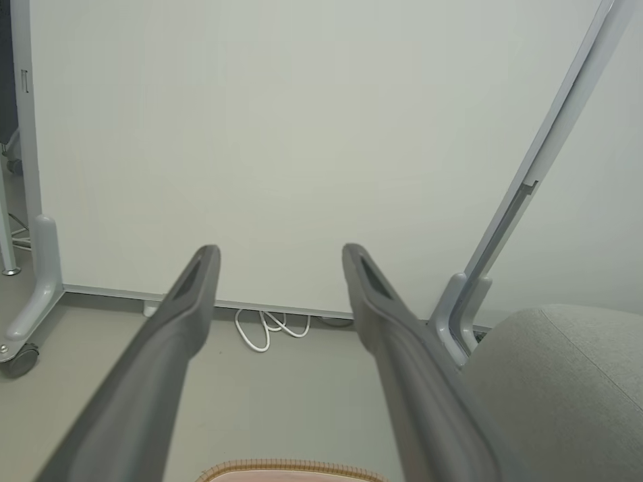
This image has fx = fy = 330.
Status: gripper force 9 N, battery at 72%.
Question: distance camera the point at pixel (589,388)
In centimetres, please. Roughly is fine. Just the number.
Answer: 48

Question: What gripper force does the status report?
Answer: The status reports a gripper force of 9 N.

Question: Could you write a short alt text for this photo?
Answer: Two grey gripper fingers reach toward a large blank panel on a wheeled stand in a pale room.

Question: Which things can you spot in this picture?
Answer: I can see a white panel on a wheeled frame, a looped cable, a rounded grey upholstered object, two grey gripper fingers and the stitched edge of something pinkish.

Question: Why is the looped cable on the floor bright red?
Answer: It's actually white.

